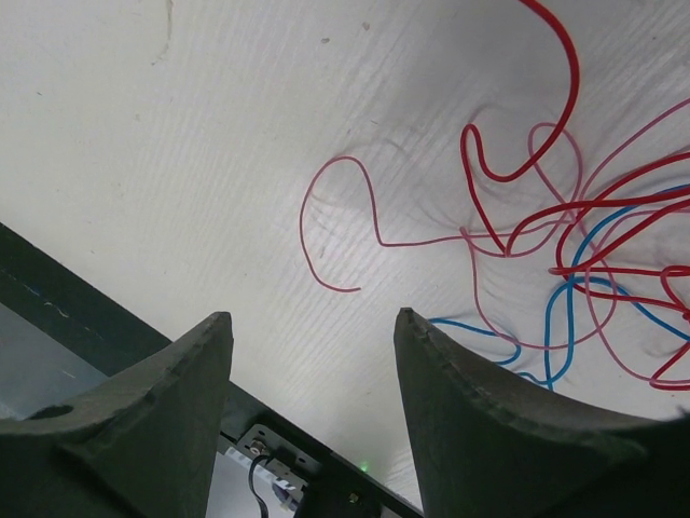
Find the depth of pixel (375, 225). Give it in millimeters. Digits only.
219

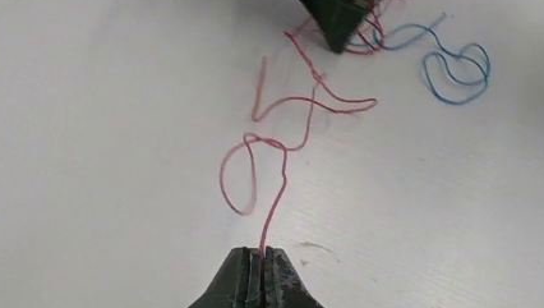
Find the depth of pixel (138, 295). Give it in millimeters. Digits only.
425

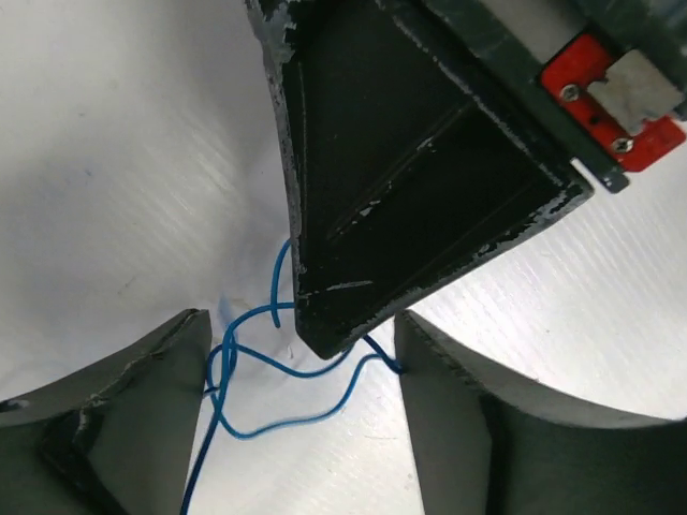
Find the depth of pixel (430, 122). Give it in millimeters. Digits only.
91

